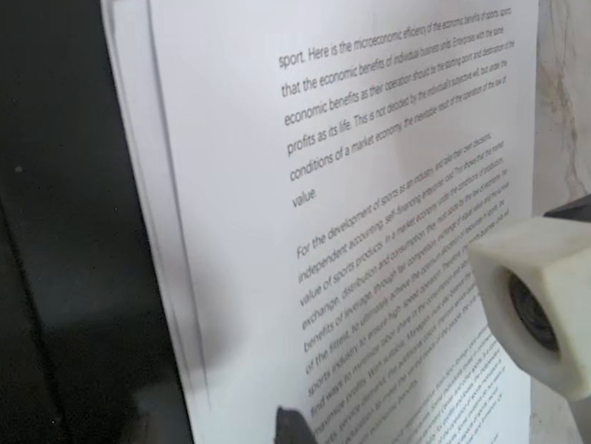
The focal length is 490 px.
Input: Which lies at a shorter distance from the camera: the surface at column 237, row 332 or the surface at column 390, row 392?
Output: The surface at column 237, row 332.
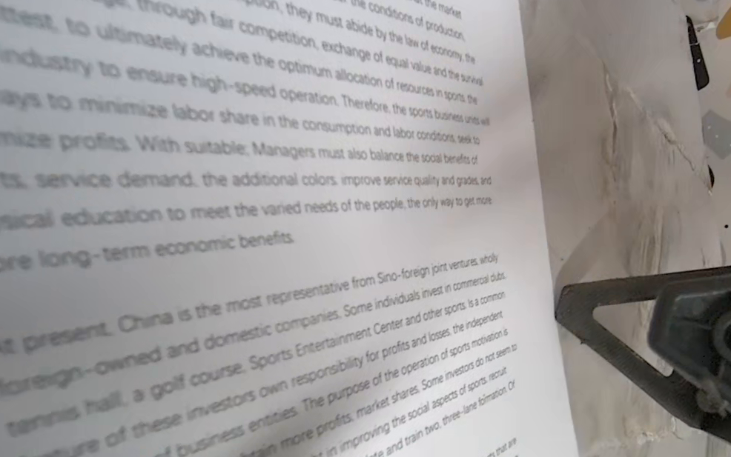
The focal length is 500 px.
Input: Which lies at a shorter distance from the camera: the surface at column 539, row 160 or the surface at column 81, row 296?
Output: The surface at column 81, row 296.
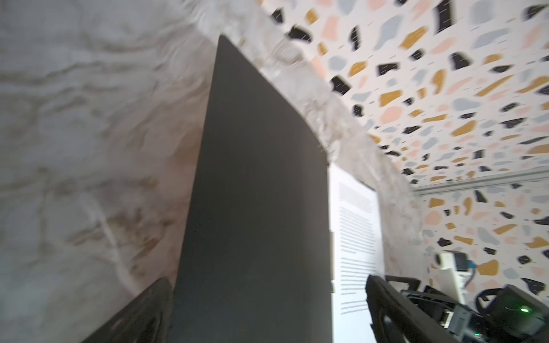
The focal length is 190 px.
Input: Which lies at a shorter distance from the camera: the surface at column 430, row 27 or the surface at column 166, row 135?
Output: The surface at column 166, row 135.
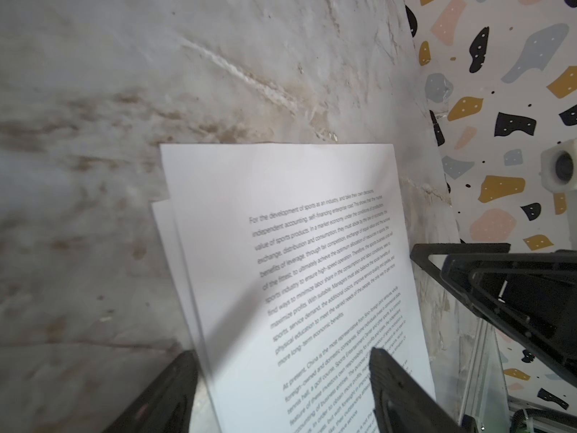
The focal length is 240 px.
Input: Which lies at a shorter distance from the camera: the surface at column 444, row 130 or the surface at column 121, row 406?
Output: The surface at column 121, row 406.
